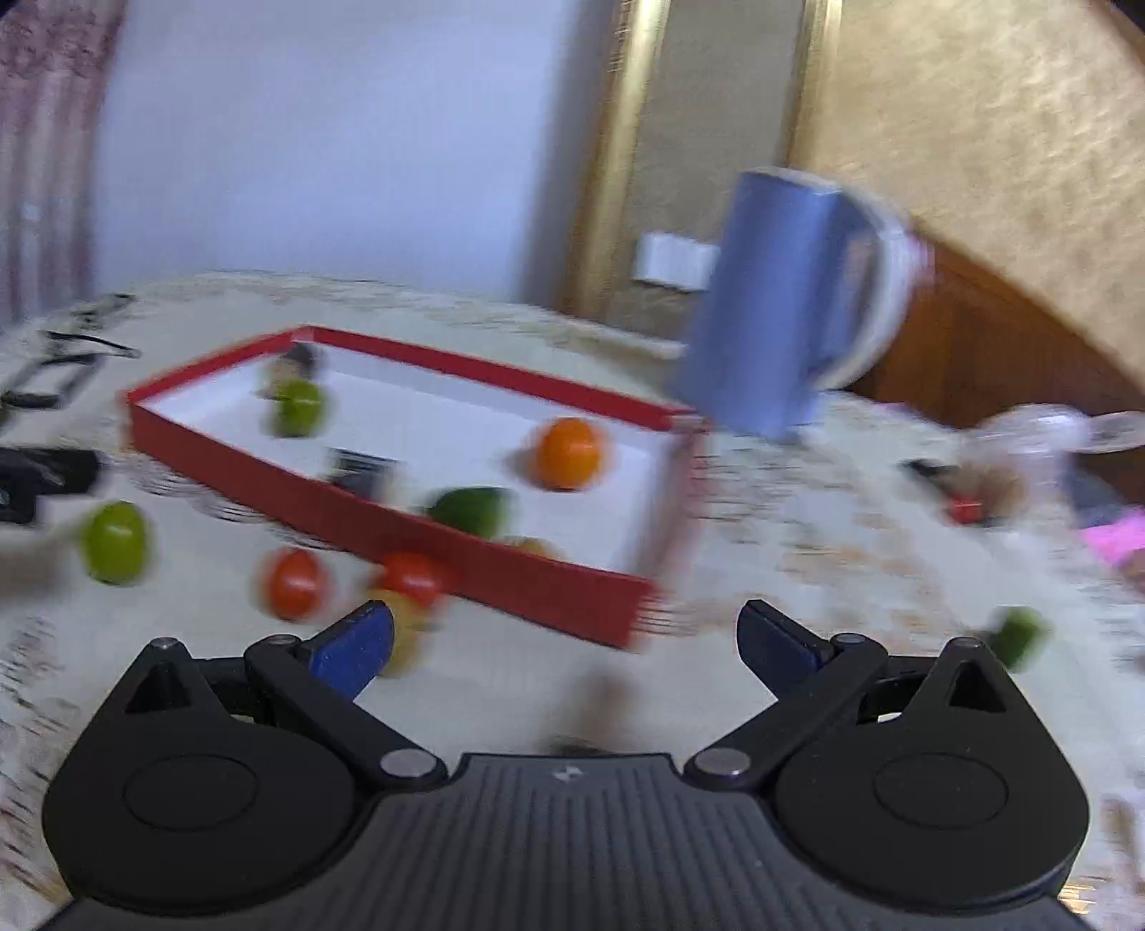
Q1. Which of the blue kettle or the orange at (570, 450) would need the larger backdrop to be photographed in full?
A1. the blue kettle

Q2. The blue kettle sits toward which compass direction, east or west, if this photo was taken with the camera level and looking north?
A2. east

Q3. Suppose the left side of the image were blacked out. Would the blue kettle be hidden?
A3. no

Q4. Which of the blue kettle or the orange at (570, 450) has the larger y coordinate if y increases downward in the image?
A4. the orange

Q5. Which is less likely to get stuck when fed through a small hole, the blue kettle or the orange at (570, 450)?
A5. the orange

